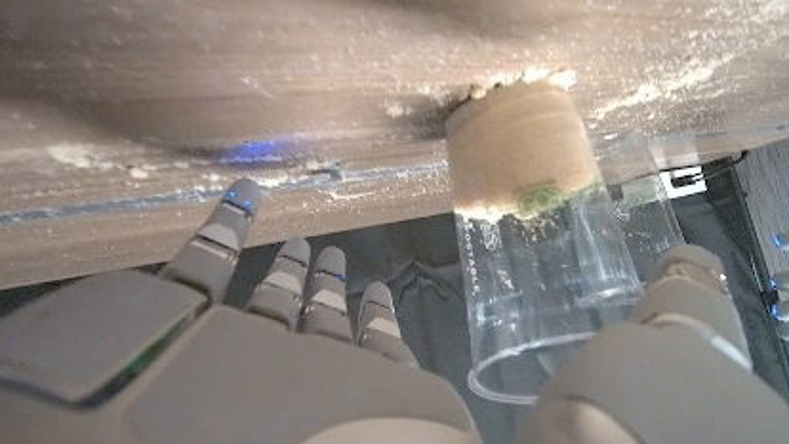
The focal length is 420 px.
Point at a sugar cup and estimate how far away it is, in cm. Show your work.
Position in the image: (549, 241)
Edge pixels: (460, 249), (623, 235)
Span in pixels = √((623 - 460)² + (249 - 235)²) = 164 px
Physical span ≈ 6.8 cm
Depth = focal length · physical span / span in pixels = 420 · 6.8 / 164 = 17.4 cm
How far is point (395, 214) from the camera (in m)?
0.512
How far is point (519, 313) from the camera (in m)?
0.175
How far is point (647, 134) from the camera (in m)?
0.381
